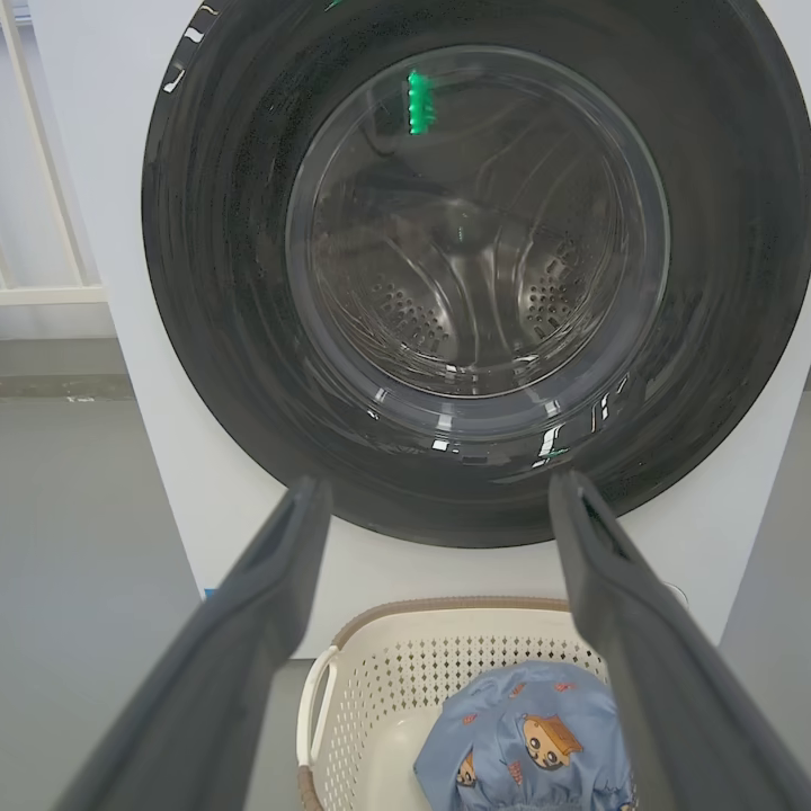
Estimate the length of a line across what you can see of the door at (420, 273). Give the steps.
Physical size ≈ 47.8 cm
Endpoints: (150, 273), (809, 273)
Size in pixels = 809 - 150 = 659 px
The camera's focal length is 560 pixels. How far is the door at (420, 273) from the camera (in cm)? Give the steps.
Distance = focal length · physical size / size in pixels = 560 · 47.8 / 659 = 40.6 cm
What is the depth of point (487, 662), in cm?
58.1
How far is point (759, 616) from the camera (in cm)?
70.8
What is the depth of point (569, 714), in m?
0.459
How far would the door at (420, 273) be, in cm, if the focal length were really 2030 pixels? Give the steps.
Distance = focal length · physical size / size in pixels = 2030 · 47.8 / 659 = 147.2 cm
